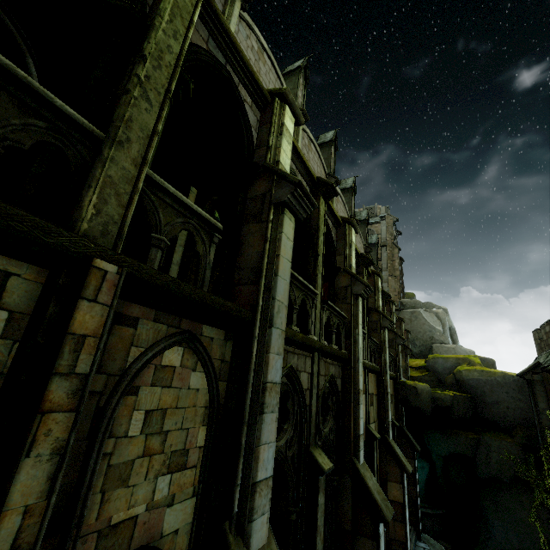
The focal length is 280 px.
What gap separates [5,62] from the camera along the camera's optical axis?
229 cm

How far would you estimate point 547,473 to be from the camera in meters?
15.8

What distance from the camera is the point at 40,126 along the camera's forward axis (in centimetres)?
256

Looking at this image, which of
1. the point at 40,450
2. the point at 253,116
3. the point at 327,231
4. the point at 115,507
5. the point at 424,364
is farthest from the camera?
the point at 424,364

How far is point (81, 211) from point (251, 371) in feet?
10.1

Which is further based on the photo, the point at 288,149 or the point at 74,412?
the point at 288,149

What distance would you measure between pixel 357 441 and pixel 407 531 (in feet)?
23.3

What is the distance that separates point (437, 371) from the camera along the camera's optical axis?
24.5 metres

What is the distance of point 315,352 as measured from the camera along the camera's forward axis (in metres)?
7.41

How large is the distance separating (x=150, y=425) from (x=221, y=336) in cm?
151

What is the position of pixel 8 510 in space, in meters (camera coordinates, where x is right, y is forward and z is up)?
(-1.85, 1.91, -1.63)

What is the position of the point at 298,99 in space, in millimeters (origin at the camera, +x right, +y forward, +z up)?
(1407, 16375, 10465)

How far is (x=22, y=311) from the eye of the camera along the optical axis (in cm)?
225

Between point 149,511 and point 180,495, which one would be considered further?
point 180,495

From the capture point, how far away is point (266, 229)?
519cm

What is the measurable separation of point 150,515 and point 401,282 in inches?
1685

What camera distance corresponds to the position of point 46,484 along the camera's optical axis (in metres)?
2.10

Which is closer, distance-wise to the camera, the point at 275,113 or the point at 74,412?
the point at 74,412

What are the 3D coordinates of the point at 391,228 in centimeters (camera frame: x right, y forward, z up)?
(1702, 4019, 684)

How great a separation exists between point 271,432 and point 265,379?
32.7 inches

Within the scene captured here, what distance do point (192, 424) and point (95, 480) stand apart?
3.99ft

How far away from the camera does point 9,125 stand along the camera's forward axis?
2.37 meters

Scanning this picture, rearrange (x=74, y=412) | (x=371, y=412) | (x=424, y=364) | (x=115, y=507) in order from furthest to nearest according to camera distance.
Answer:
(x=424, y=364) → (x=371, y=412) → (x=115, y=507) → (x=74, y=412)
